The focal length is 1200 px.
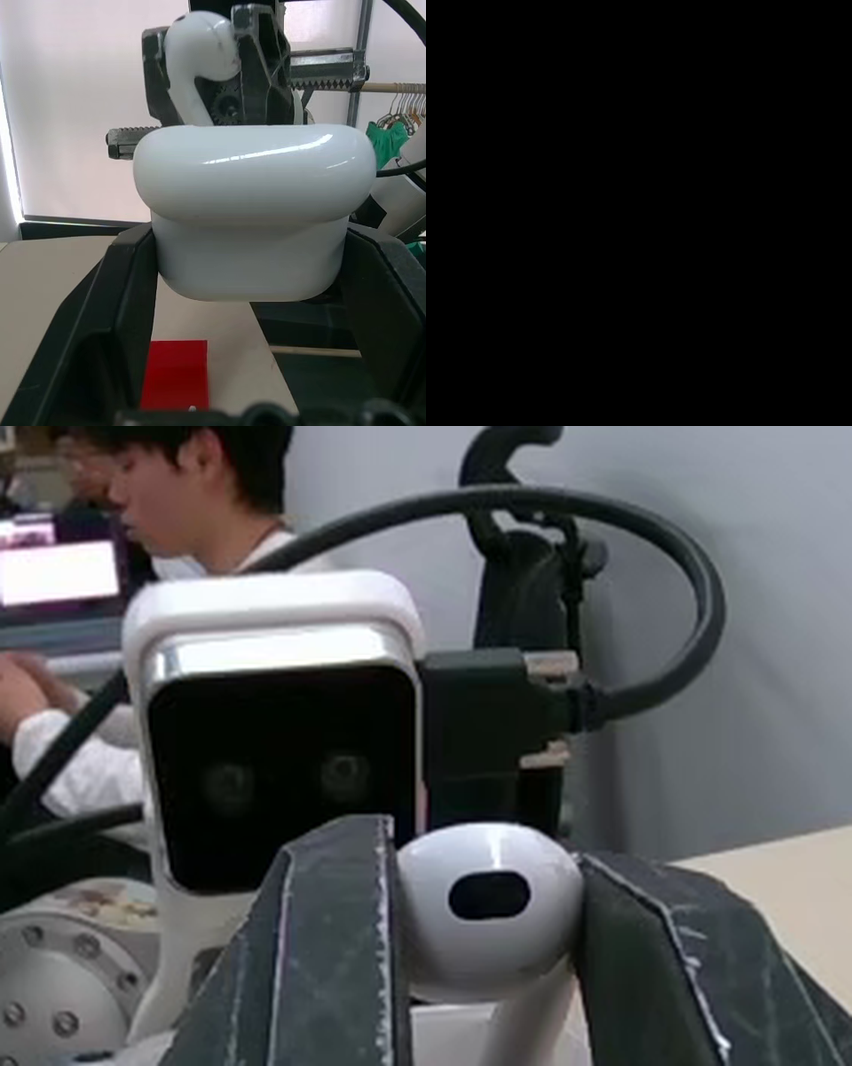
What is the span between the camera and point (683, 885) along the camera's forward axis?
0.083 m

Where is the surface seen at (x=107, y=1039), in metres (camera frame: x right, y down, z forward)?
(-0.069, 0.064, 0.255)

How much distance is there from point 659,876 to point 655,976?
12 millimetres

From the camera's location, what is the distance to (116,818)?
0.250 m

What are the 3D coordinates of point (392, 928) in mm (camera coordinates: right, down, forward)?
(-2, 12, 76)

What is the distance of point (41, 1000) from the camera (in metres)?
0.253

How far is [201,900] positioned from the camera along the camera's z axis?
7.34 inches

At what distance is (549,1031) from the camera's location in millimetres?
129

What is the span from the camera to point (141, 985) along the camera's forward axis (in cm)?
25.4

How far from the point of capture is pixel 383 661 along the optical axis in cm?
17.5

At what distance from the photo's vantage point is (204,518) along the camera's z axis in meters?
1.213

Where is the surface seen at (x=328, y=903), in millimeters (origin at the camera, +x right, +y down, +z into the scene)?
(-6, 10, 78)

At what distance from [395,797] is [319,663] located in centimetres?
2.7

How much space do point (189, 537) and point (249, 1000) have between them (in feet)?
3.940

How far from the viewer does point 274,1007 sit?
2.68 inches

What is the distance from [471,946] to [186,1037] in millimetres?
36

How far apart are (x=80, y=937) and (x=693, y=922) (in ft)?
0.660
